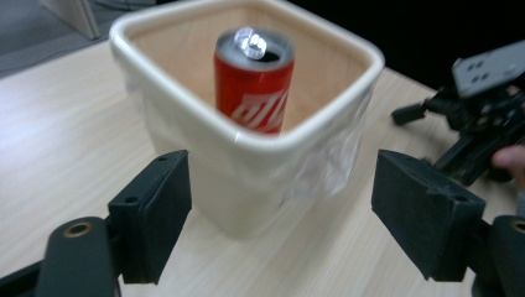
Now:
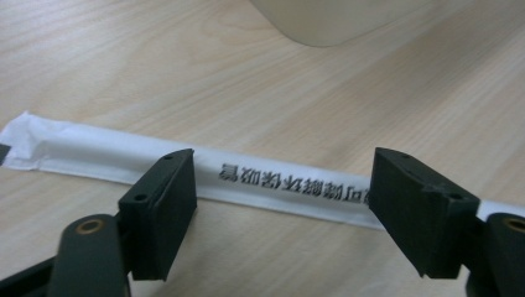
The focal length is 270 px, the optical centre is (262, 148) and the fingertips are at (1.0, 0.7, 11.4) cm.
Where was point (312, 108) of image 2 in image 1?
[253, 287]
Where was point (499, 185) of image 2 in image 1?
out of view
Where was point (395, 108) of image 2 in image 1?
[300, 271]
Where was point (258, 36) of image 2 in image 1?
[213, 242]
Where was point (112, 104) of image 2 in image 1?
out of view
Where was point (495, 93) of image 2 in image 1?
[355, 240]
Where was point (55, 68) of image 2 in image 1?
out of view
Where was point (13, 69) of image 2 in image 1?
out of view
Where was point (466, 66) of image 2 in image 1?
[336, 225]
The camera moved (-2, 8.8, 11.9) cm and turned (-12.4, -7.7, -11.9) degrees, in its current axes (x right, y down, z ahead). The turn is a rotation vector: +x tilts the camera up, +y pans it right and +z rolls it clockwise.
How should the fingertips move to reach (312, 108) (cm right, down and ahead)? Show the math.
Match in image 1: (253, 287)
Lens distortion: small
Without the rotation = (253, 287) rotated by (12.4, 7.7, 11.9) degrees = (268, 219)
Shift in y = 219 - 108 = 111 px
Pixels from centre = 219 - 148 = 71 px
Depth = (focal length * move down - pixels from centre * move ahead) / shift = (270 * 8.8 - 71 * 11.9) / 111 = (2376 - 844.9) / 111 = 1531.1 / 111 = 13.8 cm
Right of the camera = (x - centre x) * depth / focal length = (312 - 262) * 13.8 / 270 = 2.6 cm
Down from the camera = (y - centre y) * depth / focal length = (108 - 148) * 13.8 / 270 = -2.0 cm
Offset = (right, down, depth) - fingertips = (2.6, -2.0, 13.8) - (1.0, 0.7, 11.4) = (1.6, -2.7, 2.4) cm
If I closed now, would that point be between the fingertips? no
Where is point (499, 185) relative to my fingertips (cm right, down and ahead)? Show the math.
Match in image 1: out of view, so can't triangulate
Depth ≈ 13.0 cm
Right of the camera ≈ 11.6 cm
Down from the camera ≈ 1.8 cm
Offset = (right, down, depth) - fingertips = (11.6, 1.8, 13.0) - (1.0, 0.7, 11.4) = (10.6, 1.1, 1.6) cm
If I closed now, would that point be between the fingertips? no
